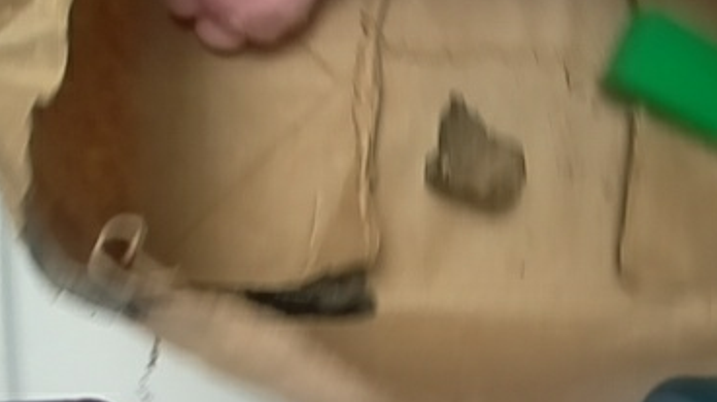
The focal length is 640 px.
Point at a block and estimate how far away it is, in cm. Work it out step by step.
Pixel: (686, 78)
Endpoints: (668, 121), (710, 38)
Span in the image = √((710 − 668)² + (121 − 38)²) = 93 px
Physical span ≈ 3.9 cm
Distance from the camera = focal length × physical span / span in the image = 640 × 3.9 / 93 = 26.8 cm
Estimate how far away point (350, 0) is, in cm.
26.9
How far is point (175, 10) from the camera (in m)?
0.263
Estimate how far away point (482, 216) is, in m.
0.267
